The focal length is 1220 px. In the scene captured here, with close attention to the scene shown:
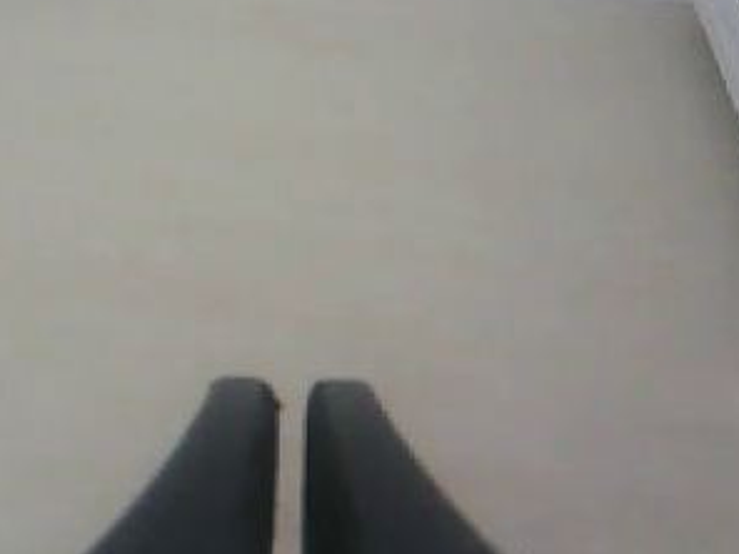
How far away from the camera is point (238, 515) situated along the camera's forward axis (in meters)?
0.09

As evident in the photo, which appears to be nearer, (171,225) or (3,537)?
(3,537)

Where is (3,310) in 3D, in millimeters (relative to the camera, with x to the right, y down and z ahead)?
(-123, 11, 409)

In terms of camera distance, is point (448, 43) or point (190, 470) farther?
point (448, 43)

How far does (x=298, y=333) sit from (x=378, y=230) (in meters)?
0.07

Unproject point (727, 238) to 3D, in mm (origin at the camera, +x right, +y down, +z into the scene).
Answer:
(136, -15, 476)

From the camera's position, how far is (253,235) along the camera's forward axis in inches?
17.86

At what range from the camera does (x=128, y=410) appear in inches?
14.82

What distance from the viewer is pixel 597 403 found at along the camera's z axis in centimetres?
39.6

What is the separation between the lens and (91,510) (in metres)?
0.34

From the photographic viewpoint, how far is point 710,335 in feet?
1.40

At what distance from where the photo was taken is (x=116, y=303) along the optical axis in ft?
1.36

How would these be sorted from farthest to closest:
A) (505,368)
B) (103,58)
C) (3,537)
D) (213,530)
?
(103,58), (505,368), (3,537), (213,530)

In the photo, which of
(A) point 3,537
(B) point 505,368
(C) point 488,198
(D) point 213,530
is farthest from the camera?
(C) point 488,198

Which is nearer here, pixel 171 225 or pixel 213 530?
pixel 213 530

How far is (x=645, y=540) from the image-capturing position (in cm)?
35.3

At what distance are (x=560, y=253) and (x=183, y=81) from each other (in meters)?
0.19

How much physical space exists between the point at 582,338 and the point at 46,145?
0.23 m

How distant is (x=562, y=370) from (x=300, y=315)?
8.9 cm

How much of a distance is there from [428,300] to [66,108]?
0.19 meters

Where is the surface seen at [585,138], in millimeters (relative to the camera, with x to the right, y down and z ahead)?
(93, -60, 531)

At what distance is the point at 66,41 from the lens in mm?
568

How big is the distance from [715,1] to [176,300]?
28.7 cm
